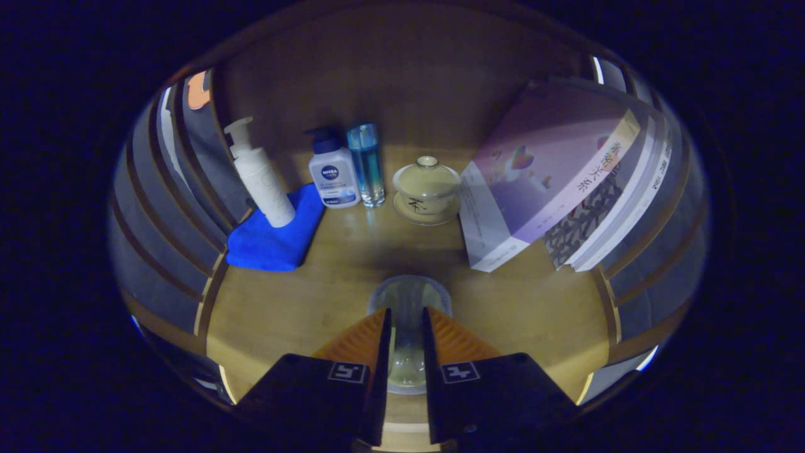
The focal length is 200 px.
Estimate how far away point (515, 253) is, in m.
0.175
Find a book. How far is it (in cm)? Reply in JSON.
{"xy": [541, 170], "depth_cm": 13.6}
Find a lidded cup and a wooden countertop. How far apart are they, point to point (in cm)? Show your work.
Lidded cup: pixel (427, 182), depth: about 22.0 cm
Wooden countertop: pixel (282, 302), depth: about 17.8 cm
Difference across the image: about 22.2 cm
Depth difference = 22.0 - 17.8 = 4.2 cm
Straight-line distance = sqrt(difference across the image^2 + depth difference^2) = sqrt(22.2^2 + 4.2^2) = 22.6 cm
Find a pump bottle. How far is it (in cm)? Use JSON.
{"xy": [333, 171], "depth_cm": 23.0}
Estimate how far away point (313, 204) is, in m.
0.266
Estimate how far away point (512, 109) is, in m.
0.180
